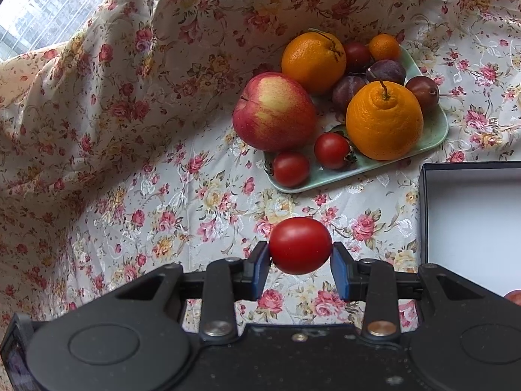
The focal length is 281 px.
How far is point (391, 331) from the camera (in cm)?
5.5
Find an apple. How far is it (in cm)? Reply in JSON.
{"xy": [275, 112], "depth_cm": 22.6}
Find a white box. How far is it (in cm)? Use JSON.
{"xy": [500, 226], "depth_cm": 20.3}
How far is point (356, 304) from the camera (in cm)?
22.2
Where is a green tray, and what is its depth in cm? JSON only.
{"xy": [437, 133], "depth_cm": 24.8}
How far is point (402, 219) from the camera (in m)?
0.235
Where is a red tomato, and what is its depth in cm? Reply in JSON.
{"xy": [300, 245], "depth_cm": 12.3}
